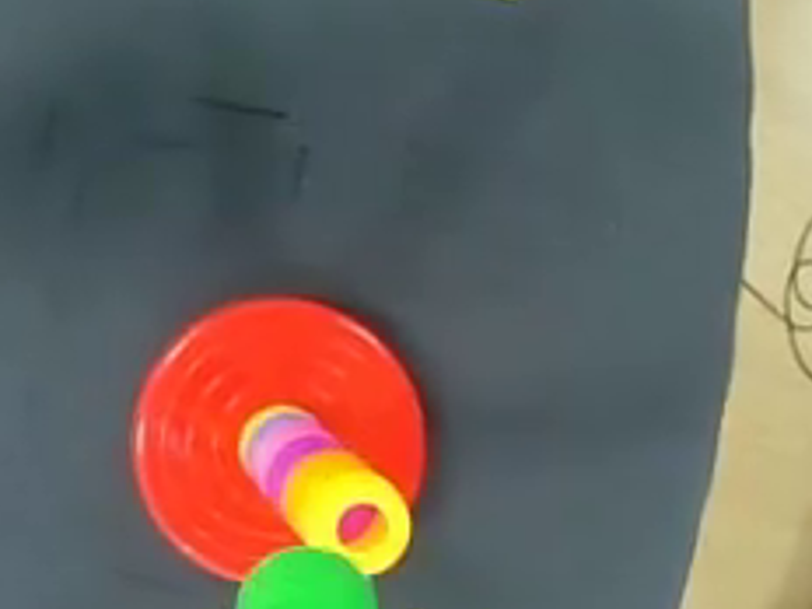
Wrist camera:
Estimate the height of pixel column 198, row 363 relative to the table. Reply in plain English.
Its height is 0.9 inches.
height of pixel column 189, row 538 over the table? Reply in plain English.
Its height is 0.9 inches.
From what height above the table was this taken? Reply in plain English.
It's 17.6 inches up.
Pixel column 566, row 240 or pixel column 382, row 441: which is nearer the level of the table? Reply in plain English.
Pixel column 566, row 240 is lower.
